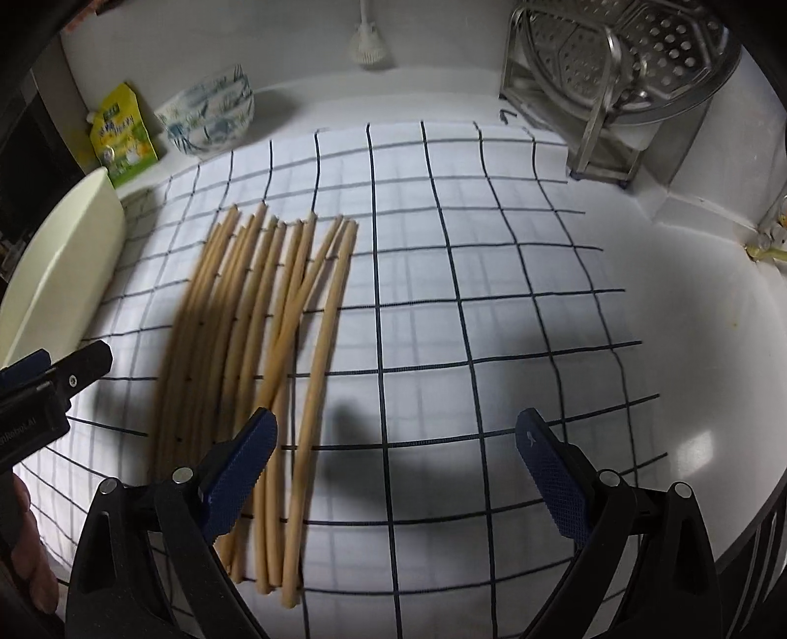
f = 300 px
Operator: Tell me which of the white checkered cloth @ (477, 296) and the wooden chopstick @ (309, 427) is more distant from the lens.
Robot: The white checkered cloth
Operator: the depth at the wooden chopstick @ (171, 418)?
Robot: 14.4cm
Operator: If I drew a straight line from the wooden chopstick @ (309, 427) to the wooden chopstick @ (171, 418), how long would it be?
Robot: 9.6cm
